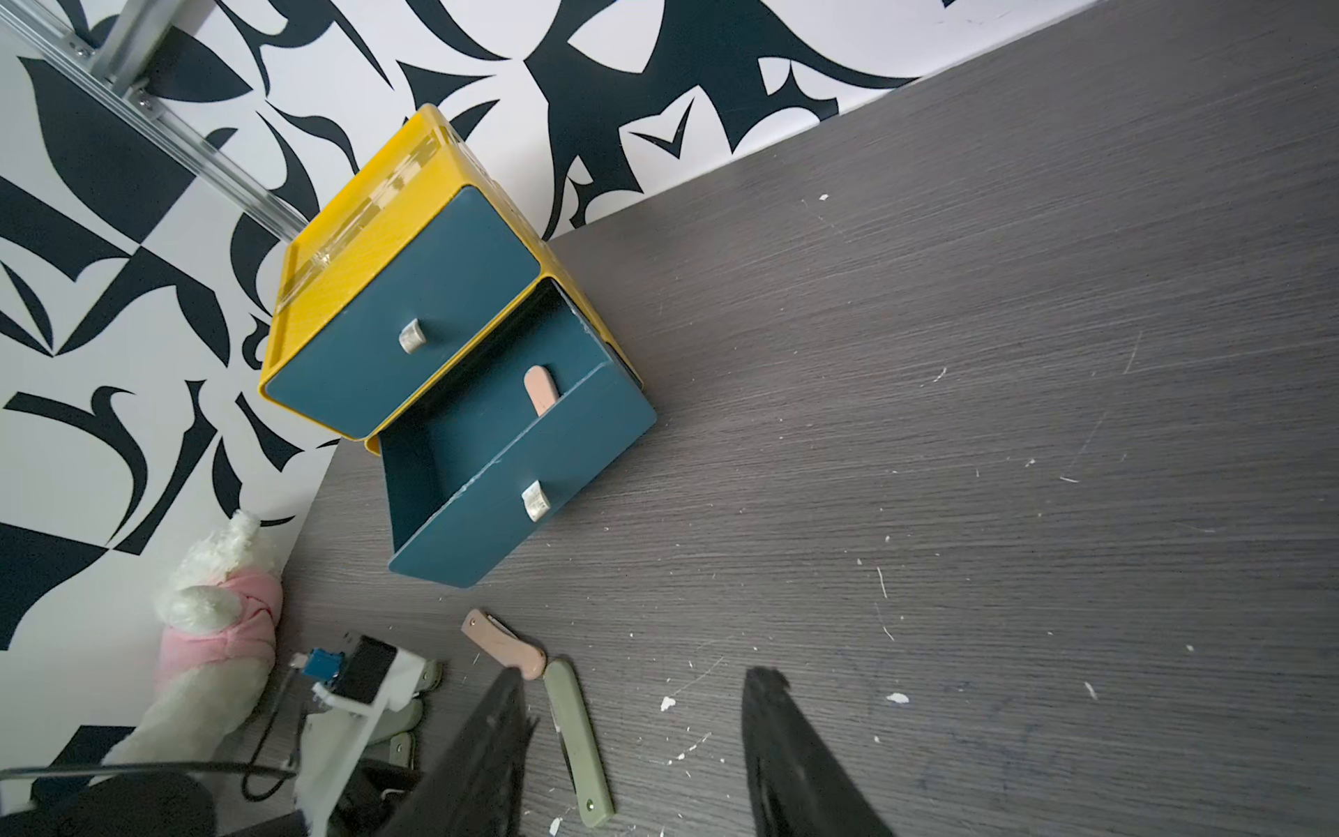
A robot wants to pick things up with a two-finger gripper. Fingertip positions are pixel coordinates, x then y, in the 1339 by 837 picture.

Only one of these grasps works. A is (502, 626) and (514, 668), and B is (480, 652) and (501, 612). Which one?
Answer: B

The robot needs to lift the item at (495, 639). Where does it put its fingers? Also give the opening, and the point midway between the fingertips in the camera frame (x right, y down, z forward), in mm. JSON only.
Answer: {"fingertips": [[492, 671], [517, 616]], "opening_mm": 43, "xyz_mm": [-120, 174, 396]}

